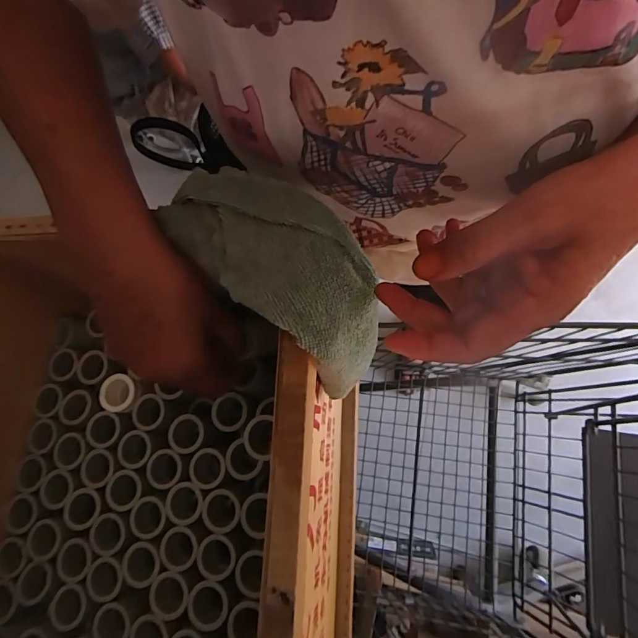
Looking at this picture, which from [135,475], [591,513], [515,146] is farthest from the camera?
[591,513]

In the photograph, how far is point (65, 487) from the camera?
1.132 feet

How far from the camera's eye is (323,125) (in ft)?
0.681

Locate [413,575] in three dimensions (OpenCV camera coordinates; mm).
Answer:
(169, 457, 704)

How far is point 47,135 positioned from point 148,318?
113 mm

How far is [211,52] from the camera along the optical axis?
0.651ft

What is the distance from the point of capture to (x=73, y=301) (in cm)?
37.9

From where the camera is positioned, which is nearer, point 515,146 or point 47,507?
point 515,146

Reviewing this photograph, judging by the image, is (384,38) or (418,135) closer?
(384,38)

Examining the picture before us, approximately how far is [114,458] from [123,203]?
22.8cm

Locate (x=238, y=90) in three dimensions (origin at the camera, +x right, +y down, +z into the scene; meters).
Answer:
(-0.042, -0.120, 0.208)

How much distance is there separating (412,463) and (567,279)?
2.144ft

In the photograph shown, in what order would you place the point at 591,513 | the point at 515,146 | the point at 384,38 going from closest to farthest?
the point at 384,38 < the point at 515,146 < the point at 591,513

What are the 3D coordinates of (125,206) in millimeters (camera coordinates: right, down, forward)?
(-110, -64, 226)

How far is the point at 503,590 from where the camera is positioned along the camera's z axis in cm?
73.8

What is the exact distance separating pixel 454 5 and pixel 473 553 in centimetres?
83.4

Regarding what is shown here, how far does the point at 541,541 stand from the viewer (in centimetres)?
66.2

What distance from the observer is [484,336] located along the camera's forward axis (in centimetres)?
19.5

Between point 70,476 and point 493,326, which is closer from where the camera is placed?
point 493,326

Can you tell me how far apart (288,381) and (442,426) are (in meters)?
0.645

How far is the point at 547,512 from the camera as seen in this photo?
657 mm

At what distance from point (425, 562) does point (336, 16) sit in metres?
0.808

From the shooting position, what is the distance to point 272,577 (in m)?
0.187
